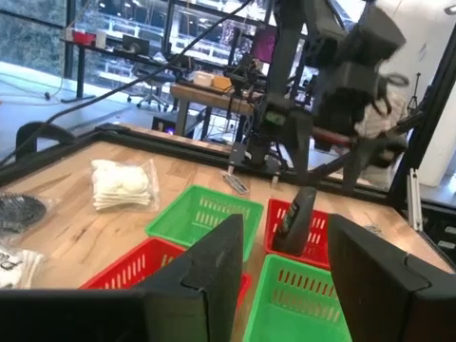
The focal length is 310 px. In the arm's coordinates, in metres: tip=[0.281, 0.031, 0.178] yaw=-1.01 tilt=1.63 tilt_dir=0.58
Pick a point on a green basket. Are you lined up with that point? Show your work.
Green basket: at (295, 312)
Spot straight below the gripper: below the picture
Gap right in the picture ≈ 0.066 m
Gap up in the picture ≈ 0.183 m
Picture right, in the arm's axes = (cos(yaw), sin(yaw)) = (cos(-1.01), sin(-1.01)) = (0.532, -0.847)
Picture up, in the arm's axes = (-sin(yaw), cos(yaw)) = (0.847, 0.532)
Move = gap right * picture right + gap up * picture up = 0.066 * (0.532, -0.847) + 0.183 * (0.847, 0.532) = (0.190, 0.041) m
Target = tip + move = (0.281, 0.031) + (0.190, 0.041) = (0.471, 0.072) m
Distance to move = sqrt(0.190^2 + 0.041^2) = 0.194 m
Lined up (within 0.02 m)? 0.194 >= 0.02, so no
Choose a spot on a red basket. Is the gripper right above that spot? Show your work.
Red basket: at (155, 253)
Spot straight below the gripper: below the picture
Gap right in the picture ≈ -0.093 m
Gap up in the picture ≈ 0.178 m
Picture right, in the arm's axes = (cos(yaw), sin(yaw)) = (cos(-1.01), sin(-1.01)) = (0.532, -0.847)
Picture up, in the arm's axes = (-sin(yaw), cos(yaw)) = (0.847, 0.532)
Move = gap right * picture right + gap up * picture up = -0.093 * (0.532, -0.847) + 0.178 * (0.847, 0.532) = (0.101, 0.173) m
Target = tip + move = (0.281, 0.031) + (0.101, 0.173) = (0.382, 0.204) m
Distance to move = sqrt(0.101^2 + 0.173^2) = 0.200 m
Lined up (within 0.02 m)? 0.200 >= 0.02, so no
